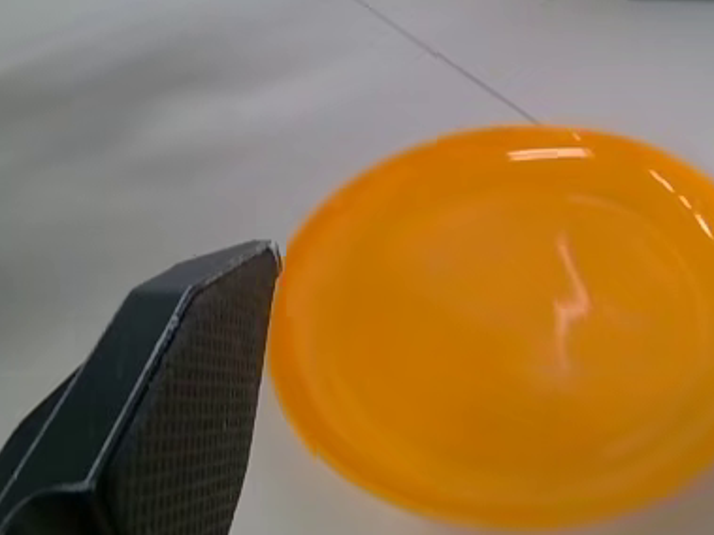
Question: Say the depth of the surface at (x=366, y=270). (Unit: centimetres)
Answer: 32.8 centimetres.

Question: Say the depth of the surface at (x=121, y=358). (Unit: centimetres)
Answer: 7.1 centimetres.

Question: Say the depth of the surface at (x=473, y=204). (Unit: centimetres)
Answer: 34.5 centimetres.

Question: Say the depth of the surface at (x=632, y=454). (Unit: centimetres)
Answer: 23.9 centimetres.

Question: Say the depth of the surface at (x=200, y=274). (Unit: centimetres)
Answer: 8.2 centimetres.

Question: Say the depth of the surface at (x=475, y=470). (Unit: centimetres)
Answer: 24.7 centimetres.

